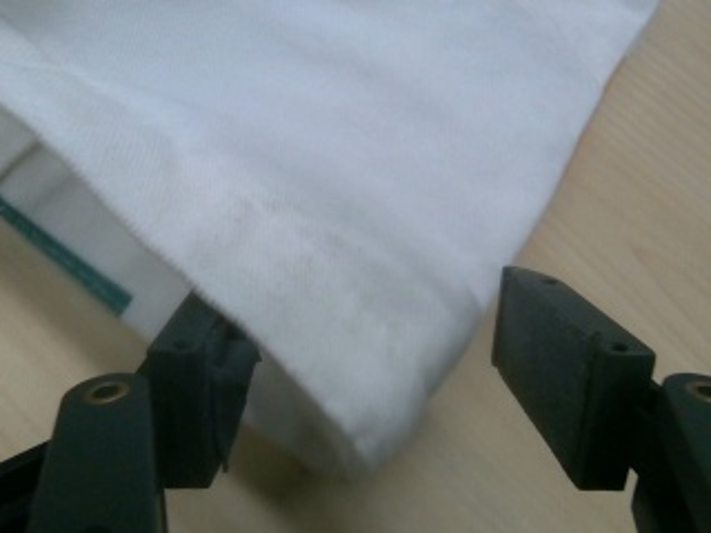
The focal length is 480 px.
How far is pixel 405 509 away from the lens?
0.115 metres

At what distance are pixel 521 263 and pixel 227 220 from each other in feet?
0.340

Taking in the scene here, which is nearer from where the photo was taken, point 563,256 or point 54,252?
point 54,252

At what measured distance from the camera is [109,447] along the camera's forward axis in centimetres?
5.1

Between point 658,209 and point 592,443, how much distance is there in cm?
15.4

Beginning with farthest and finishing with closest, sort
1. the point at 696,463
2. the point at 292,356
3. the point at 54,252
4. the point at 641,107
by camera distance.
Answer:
the point at 641,107, the point at 54,252, the point at 292,356, the point at 696,463

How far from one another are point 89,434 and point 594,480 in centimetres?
7.0

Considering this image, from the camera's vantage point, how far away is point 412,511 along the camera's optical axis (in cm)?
11.6

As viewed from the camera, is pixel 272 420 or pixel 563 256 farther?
pixel 563 256

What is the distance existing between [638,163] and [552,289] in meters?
0.148

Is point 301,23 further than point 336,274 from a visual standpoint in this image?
Yes

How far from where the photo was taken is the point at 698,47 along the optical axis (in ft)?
0.858

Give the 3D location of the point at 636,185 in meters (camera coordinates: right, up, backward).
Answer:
(0.110, 0.032, -0.195)

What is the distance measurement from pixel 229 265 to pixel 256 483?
5.6cm

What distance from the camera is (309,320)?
3.17 inches

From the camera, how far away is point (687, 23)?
27.0 cm

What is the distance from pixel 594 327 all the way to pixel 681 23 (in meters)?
0.276

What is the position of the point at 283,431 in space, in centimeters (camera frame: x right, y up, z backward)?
(-1.5, -3.5, -10.0)

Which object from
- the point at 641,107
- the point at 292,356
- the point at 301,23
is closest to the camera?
the point at 292,356

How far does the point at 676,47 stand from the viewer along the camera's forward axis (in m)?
0.254

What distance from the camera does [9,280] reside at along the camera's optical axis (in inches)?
4.21

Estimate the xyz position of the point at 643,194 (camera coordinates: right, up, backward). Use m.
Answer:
(0.112, 0.028, -0.194)

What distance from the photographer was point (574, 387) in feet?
0.242
